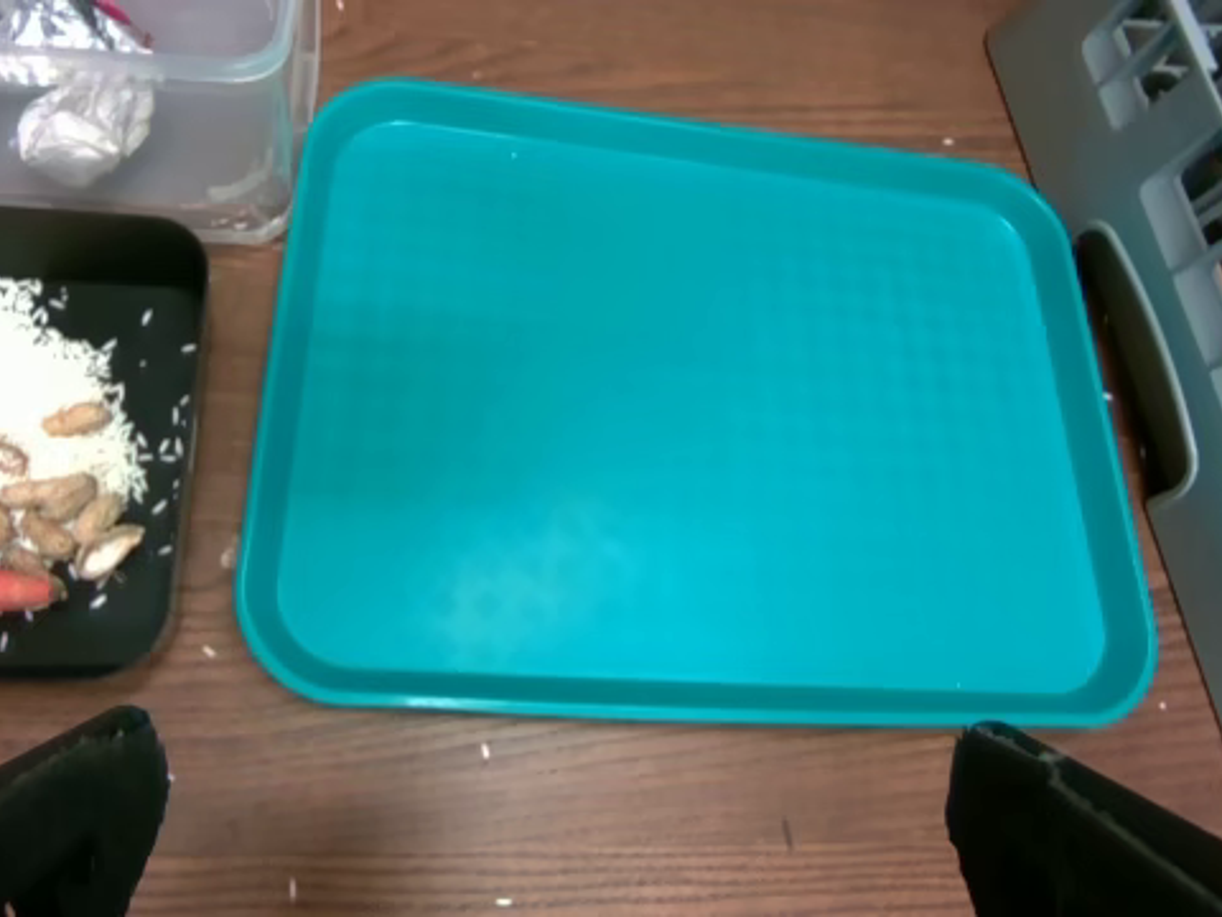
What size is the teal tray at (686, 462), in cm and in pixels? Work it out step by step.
True size: about 41.0 cm
Edges: (265, 387), (1109, 432)
Apparent size = sqrt((1109 - 265)^2 + (432 - 387)^2) = 845 px
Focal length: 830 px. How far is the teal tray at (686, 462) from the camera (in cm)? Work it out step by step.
Distance = focal length * true size / apparent size = 830 * 41.0 / 845 = 40.3 cm
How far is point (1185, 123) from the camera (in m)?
0.40
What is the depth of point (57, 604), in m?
0.32
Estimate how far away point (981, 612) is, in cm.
38.6
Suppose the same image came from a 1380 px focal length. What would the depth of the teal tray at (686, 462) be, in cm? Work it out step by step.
Distance = focal length * true size / apparent size = 1380 * 41.0 / 845 = 67.0 cm
